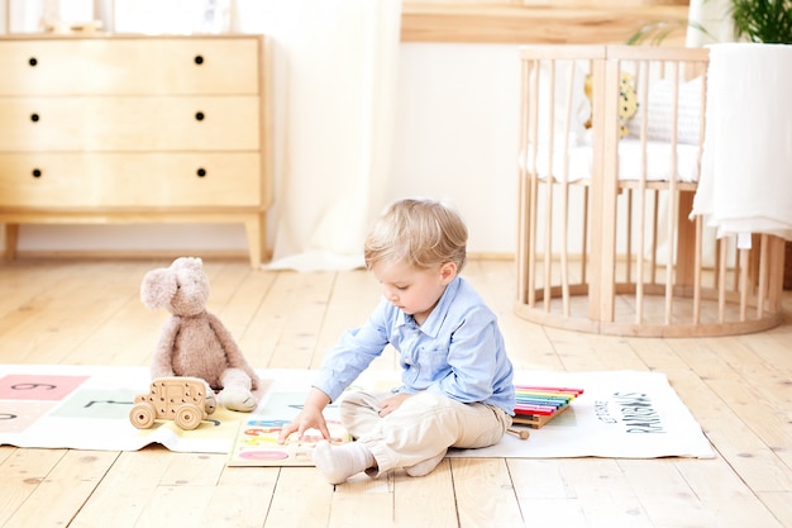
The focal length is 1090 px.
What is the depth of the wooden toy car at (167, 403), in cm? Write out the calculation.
Endpoints: (133, 401), (216, 404)
True size ≈ 14.7 cm
Size in pixels = √((216 - 133)² + (404 - 401)²) = 83 px
Distance from the camera = focal length × true size / size in pixels = 1090 × 14.7 / 83 = 193.0 cm
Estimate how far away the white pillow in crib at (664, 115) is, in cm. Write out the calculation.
Endpoints: (629, 122), (700, 122)
True size ≈ 19.4 cm
Size in pixels = 700 - 629 = 71 px
Distance from the camera = focal length × true size / size in pixels = 1090 × 19.4 / 71 = 297.8 cm
